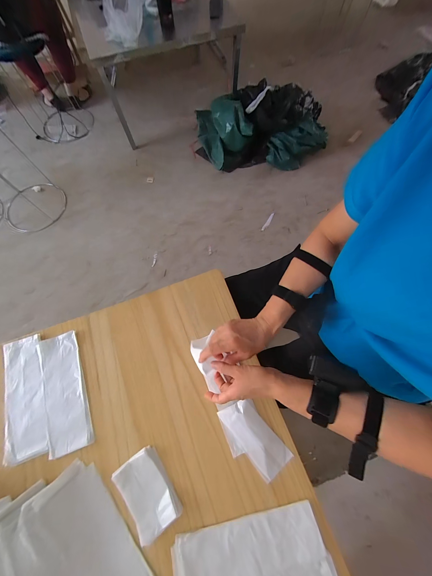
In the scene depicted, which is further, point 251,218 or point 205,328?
point 251,218

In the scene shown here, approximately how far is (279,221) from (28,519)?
1271 millimetres

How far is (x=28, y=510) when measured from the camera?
36.1cm

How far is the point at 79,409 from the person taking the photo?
1.502 ft

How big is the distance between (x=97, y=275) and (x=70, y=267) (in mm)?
125

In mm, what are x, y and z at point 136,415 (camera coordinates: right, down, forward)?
(-172, 279, 463)

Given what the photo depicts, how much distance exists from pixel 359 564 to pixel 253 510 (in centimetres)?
37.0

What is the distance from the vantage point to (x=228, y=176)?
121.4cm

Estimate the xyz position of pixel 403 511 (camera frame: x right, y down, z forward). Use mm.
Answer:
(520, 620, 590)

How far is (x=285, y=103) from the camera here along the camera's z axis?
105.5 centimetres

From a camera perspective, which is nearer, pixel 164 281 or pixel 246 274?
pixel 246 274

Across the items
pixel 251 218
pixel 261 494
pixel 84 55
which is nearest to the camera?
pixel 261 494

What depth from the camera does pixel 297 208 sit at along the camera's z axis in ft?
3.816

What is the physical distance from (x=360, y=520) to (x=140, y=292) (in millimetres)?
1070

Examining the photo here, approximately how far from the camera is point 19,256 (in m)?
1.091

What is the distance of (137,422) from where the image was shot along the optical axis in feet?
1.502

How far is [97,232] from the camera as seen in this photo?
1.130m

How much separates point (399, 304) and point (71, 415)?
2.039 ft

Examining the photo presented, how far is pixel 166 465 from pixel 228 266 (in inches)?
32.40

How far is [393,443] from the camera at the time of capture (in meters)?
0.255

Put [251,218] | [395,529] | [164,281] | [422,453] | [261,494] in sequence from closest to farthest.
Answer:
[422,453] → [261,494] → [395,529] → [164,281] → [251,218]

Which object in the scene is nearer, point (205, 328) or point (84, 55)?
point (205, 328)

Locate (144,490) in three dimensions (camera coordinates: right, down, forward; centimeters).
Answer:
(-13.6, 38.7, 40.6)
